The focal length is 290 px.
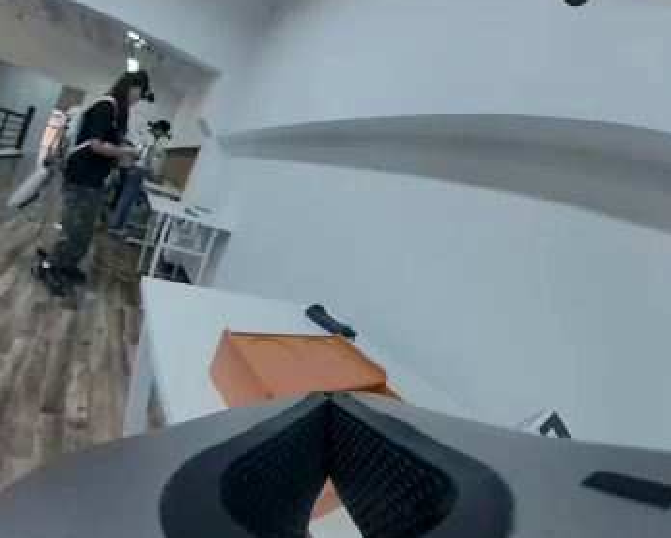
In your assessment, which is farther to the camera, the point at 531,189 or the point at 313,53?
the point at 313,53

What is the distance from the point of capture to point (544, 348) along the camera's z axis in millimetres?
641

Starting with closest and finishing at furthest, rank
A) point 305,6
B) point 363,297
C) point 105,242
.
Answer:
point 363,297, point 305,6, point 105,242

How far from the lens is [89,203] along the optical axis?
58.84 inches

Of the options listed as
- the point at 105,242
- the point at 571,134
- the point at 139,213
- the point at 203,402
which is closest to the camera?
the point at 203,402

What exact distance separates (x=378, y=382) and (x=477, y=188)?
2.274ft

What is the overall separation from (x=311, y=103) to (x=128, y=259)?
240.2cm

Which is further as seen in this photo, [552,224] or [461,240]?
[461,240]

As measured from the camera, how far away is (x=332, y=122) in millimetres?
1203

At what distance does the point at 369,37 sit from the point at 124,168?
320.0 centimetres

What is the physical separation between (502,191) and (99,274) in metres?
2.684

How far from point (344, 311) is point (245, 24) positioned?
120.95 inches

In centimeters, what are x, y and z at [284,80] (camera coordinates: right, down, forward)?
(-33.1, -124.0, 167.0)

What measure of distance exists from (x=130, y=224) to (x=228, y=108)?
2277mm

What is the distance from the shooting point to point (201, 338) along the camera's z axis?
50.2cm

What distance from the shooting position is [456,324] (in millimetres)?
825

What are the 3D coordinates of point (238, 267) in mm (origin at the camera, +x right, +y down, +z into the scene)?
(-658, -10, 1902)

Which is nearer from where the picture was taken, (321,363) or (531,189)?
(321,363)

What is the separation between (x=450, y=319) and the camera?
84.2 cm

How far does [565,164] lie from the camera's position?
65.4 cm

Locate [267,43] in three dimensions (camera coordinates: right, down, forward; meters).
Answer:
(-0.618, -2.061, 2.184)

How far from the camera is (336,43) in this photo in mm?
1319

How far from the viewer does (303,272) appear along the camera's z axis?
138.2 centimetres
